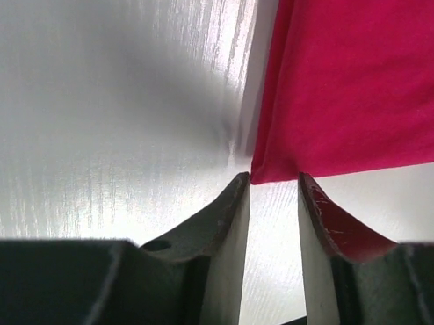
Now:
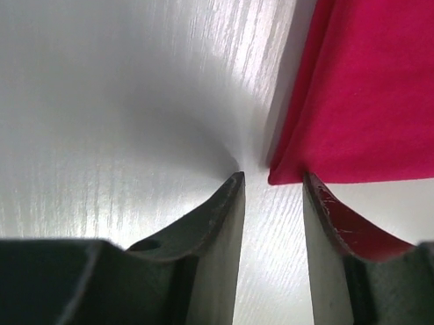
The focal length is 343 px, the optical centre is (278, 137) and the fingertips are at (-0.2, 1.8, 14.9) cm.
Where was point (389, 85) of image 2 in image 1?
[357, 78]
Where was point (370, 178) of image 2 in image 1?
[349, 169]
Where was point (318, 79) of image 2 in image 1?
[285, 75]
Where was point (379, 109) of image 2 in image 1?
[349, 101]
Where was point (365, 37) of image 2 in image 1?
[328, 32]
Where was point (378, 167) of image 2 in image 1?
[354, 157]
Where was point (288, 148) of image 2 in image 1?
[267, 146]
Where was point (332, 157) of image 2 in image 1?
[309, 151]
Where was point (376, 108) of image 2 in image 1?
[346, 100]
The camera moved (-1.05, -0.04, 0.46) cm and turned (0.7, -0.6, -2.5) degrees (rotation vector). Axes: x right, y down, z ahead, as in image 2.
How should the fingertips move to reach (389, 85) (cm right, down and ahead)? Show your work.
In image 1: (357, 78)
Lens distortion: small
With the camera's turn undone = (357, 78) rotated by (-0.7, 0.6, 2.5) degrees = (363, 86)
Shift in x = 363 - 389 = -26 px
Pixels from centre = 363 - 278 = 85 px
Depth = (focal length * move right - pixels from centre * move ahead) / shift = (343 * (-1.05) - 85 * 0.46) / (-26) = (-360.15 - 39.1) / (-26) = -399.25 / (-26) = 15.4 cm
Right of the camera = (x - centre x) * depth / focal length = (389 - 278) * 15.4 / 343 = 5.0 cm
Down from the camera = (y - centre y) * depth / focal length = (85 - 137) * 15.4 / 343 = -2.3 cm
From the fingertips = (right, down, depth) - fingertips = (5.0, -2.3, 15.4) - (-0.2, 1.8, 14.9) = (5.2, -4.1, 0.5) cm
Between the fingers? no
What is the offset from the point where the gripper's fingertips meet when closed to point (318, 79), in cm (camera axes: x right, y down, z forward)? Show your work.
In image 1: (285, 75)
Lens distortion: small
With the camera's turn undone = (285, 75) rotated by (-0.7, 0.6, 2.5) degrees = (291, 80)
Shift in x = 291 - 318 = -27 px
Pixels from centre = 291 - 278 = 13 px
Depth = (focal length * move right - pixels from centre * move ahead) / shift = (343 * (-1.05) - 13 * 0.46) / (-27) = (-360.15 - 5.98) / (-27) = -366.13 / (-27) = 13.6 cm
Right of the camera = (x - centre x) * depth / focal length = (318 - 278) * 13.6 / 343 = 1.6 cm
Down from the camera = (y - centre y) * depth / focal length = (79 - 137) * 13.6 / 343 = -2.3 cm
From the fingertips = (right, down, depth) - fingertips = (1.6, -2.3, 13.6) - (-0.2, 1.8, 14.9) = (1.8, -4.1, -1.3) cm
Between the fingers? no
